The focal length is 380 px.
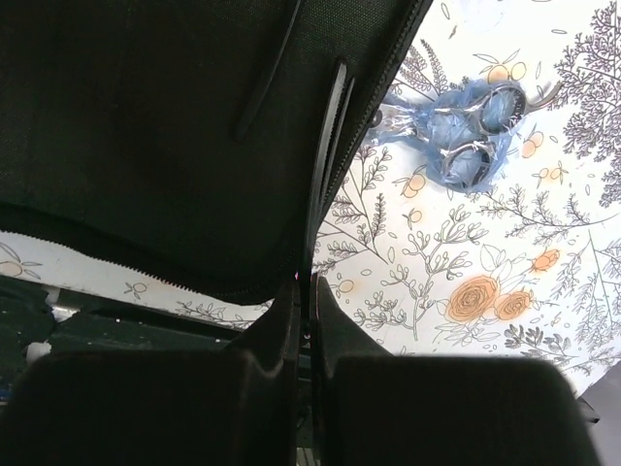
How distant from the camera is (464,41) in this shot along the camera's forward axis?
0.163 metres

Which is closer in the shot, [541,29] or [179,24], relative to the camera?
[179,24]

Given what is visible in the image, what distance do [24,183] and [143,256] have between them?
51mm

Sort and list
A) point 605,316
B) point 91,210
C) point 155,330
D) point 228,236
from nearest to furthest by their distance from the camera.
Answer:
1. point 91,210
2. point 228,236
3. point 155,330
4. point 605,316

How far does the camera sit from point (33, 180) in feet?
0.470

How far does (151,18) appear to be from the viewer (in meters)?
0.126

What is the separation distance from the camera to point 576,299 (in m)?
0.290

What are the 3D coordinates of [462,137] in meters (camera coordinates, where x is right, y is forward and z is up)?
(0.074, 0.186, 0.049)

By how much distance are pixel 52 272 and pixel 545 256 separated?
0.935 feet

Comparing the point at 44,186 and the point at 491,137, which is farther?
the point at 491,137

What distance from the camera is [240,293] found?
0.617ft

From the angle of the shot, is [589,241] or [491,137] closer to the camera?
[491,137]

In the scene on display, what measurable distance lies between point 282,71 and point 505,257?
184 mm

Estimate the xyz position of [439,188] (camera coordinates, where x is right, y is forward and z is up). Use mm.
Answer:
(67, 200, 25)

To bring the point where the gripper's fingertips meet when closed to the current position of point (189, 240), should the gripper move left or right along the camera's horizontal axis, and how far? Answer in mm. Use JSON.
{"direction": "left", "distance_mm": 53}

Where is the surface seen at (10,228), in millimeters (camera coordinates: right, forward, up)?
(-117, 147, 3)

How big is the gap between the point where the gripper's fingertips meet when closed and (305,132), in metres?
0.062

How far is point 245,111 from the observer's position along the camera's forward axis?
14.8cm

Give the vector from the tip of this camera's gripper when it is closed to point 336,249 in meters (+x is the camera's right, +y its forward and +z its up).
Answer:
(0.015, 0.053, 0.013)

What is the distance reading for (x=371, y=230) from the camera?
203 millimetres

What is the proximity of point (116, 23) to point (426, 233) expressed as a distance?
171 millimetres

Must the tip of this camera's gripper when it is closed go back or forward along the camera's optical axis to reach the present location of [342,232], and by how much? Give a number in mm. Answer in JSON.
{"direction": "forward", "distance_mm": 49}

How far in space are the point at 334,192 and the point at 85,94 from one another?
10.4cm

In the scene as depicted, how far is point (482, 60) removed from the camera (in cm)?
17.0

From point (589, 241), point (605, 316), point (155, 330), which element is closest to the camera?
point (155, 330)

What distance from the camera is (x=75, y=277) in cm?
17.1

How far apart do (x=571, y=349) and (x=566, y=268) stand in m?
0.108
